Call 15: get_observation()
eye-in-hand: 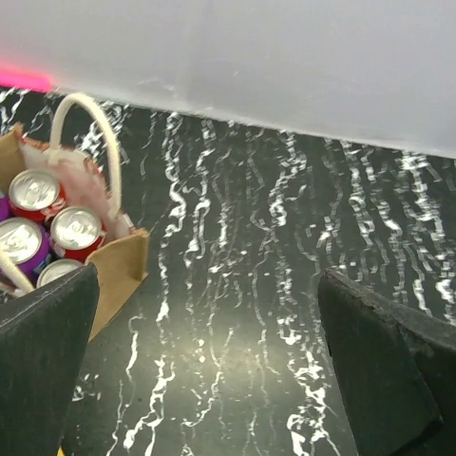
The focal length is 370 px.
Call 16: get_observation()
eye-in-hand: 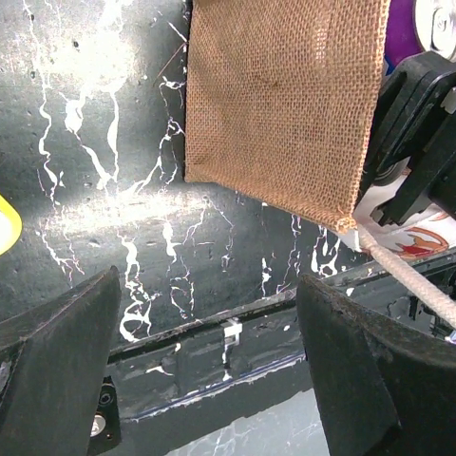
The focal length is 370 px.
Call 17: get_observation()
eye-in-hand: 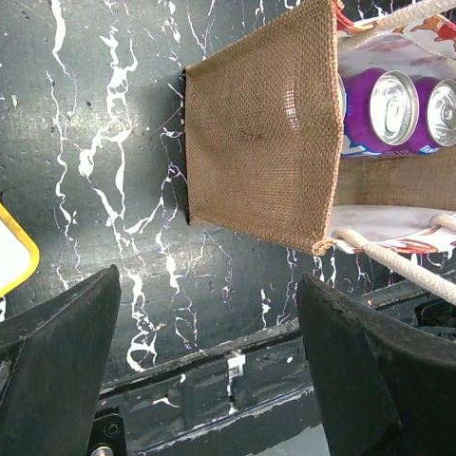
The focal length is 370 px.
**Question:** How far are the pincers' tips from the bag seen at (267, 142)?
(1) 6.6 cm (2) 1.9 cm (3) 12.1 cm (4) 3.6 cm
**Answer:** 3

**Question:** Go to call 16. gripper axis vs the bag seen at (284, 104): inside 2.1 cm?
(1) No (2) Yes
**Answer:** 1

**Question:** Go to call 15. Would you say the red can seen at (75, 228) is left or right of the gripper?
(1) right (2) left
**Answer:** 2

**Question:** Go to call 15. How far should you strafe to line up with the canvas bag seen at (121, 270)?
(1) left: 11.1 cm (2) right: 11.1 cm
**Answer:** 1

